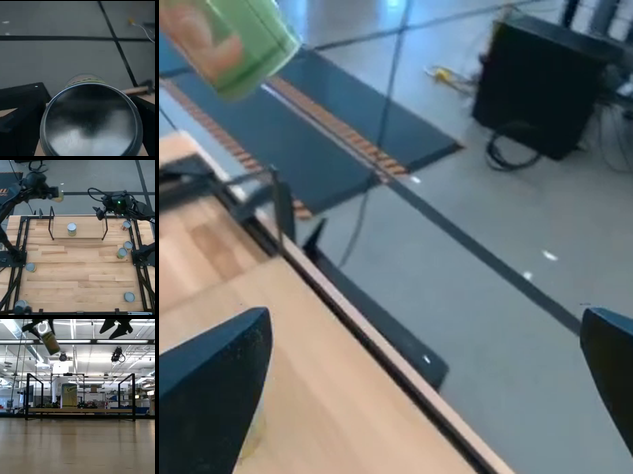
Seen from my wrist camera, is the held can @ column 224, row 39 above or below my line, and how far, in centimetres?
up by 8
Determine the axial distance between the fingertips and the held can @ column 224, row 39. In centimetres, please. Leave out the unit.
19
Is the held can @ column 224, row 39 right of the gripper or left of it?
left
